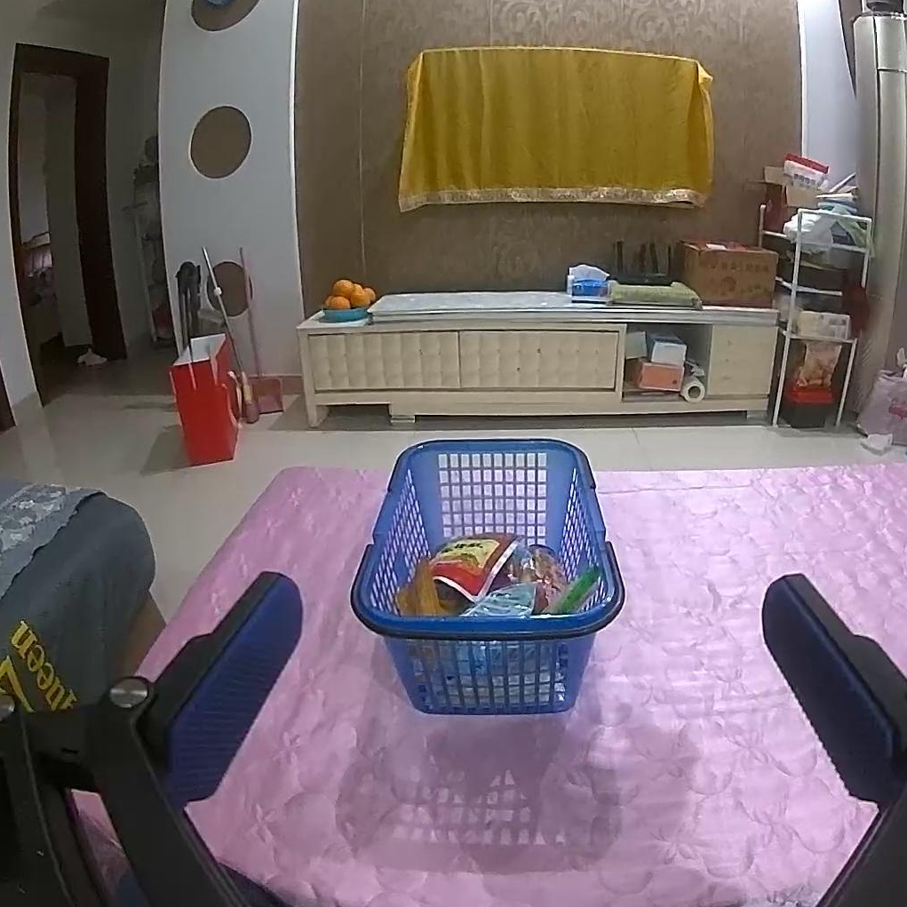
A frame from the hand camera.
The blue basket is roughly 16.6 centimeters across.
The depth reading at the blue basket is 52.6 centimeters.
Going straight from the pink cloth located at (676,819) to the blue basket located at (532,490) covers 33.0 centimeters.
